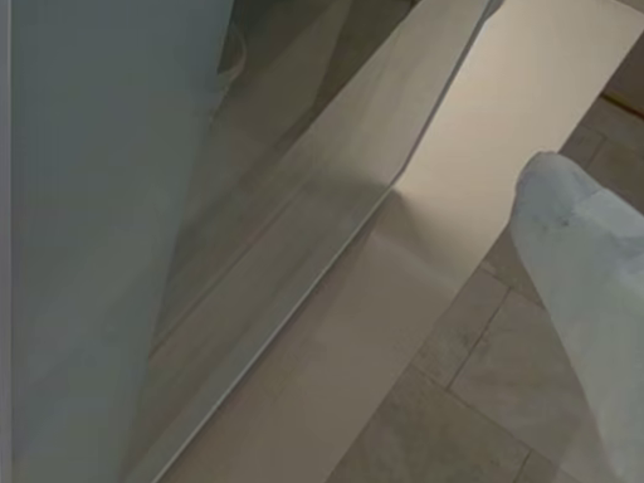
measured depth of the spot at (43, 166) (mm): 114
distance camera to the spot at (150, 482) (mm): 367
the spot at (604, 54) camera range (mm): 782
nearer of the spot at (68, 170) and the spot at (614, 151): spot at (68, 170)
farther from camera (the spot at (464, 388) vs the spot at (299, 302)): spot at (464, 388)
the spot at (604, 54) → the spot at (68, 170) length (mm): 732
